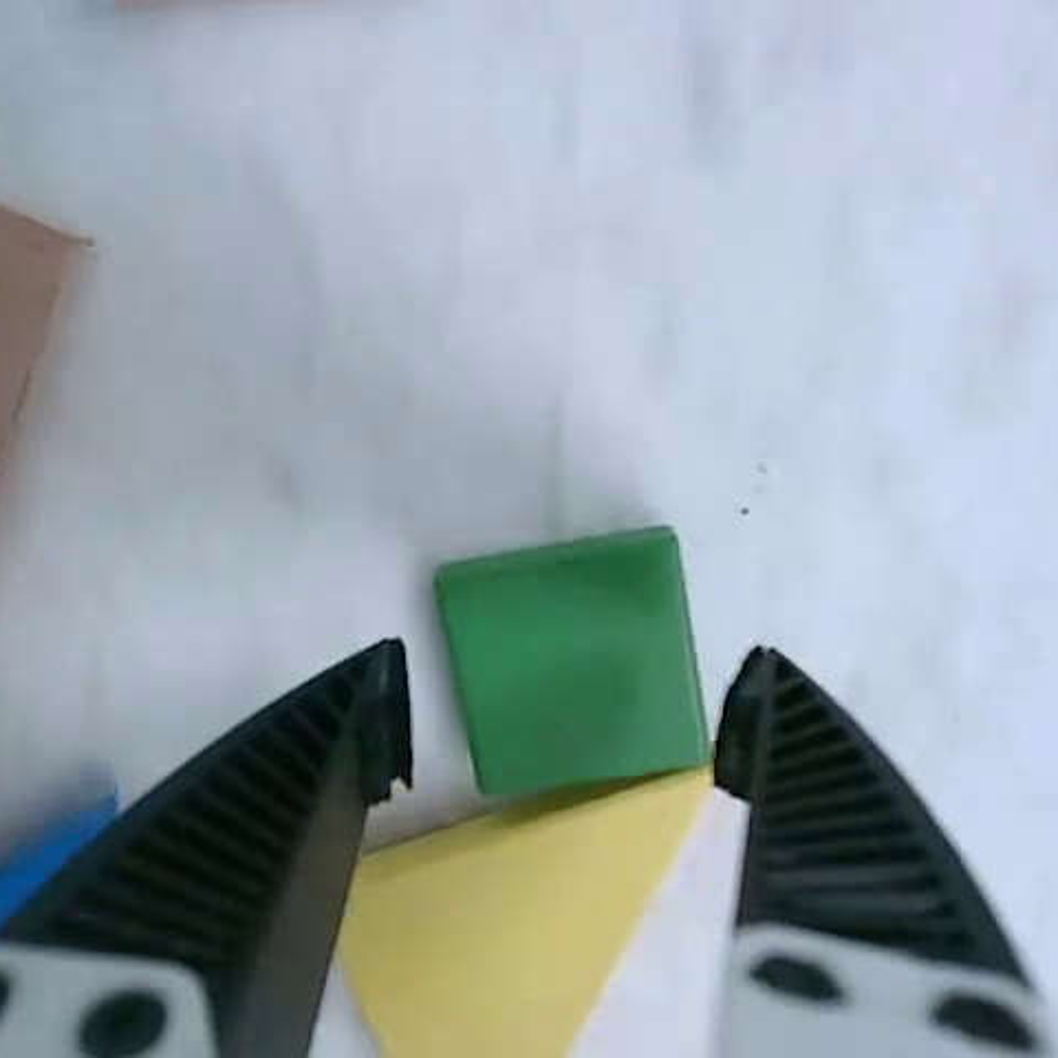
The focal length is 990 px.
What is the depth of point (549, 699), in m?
0.153
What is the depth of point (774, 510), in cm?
15.0
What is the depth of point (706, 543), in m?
0.152
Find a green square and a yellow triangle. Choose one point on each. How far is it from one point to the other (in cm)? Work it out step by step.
Green square: at (576, 657), depth ~ 15.1 cm
Yellow triangle: at (501, 893), depth ~ 15.9 cm
Gap in the image plane ~ 4.0 cm
Depth gap = 15.9 - 15.1 = 0.8 cm
Total distance = sqrt(gap in the image plane**2 + depth gap**2) = sqrt(4.0**2 + 0.8**2) = 4.1 cm
